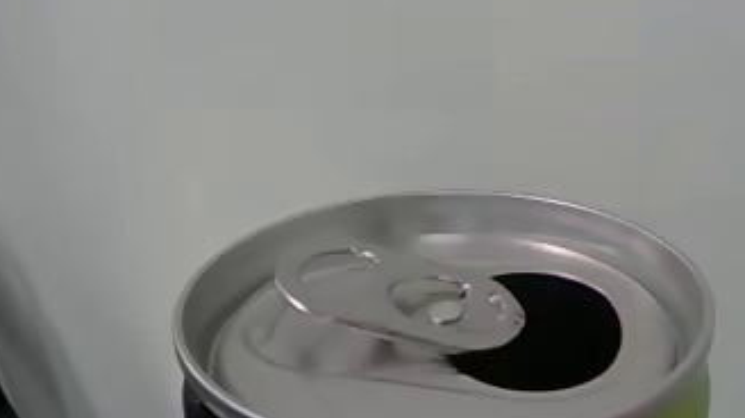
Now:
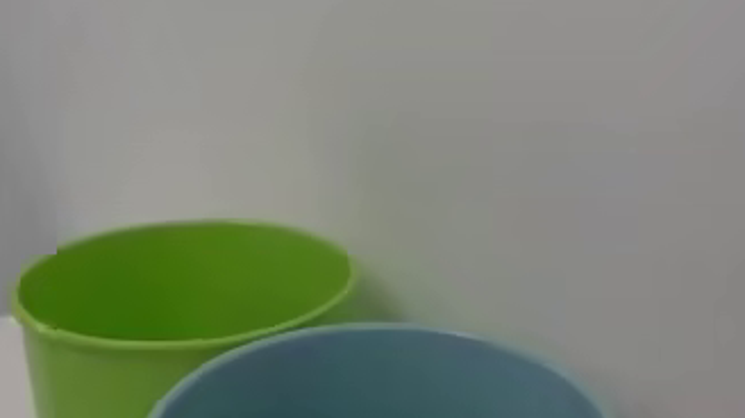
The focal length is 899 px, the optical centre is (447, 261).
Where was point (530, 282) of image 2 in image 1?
out of view
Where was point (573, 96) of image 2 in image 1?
out of view
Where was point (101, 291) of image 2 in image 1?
out of view
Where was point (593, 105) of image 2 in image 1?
out of view
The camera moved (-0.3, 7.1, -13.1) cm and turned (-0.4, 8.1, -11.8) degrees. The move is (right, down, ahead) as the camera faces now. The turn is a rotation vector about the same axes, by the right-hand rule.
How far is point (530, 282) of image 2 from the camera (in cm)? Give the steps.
In image 1: out of view, so can't triangulate
Depth by eye ≈ 39.5 cm
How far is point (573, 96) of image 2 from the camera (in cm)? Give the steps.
In image 1: out of view, so can't triangulate
Depth by eye ≈ 35.6 cm
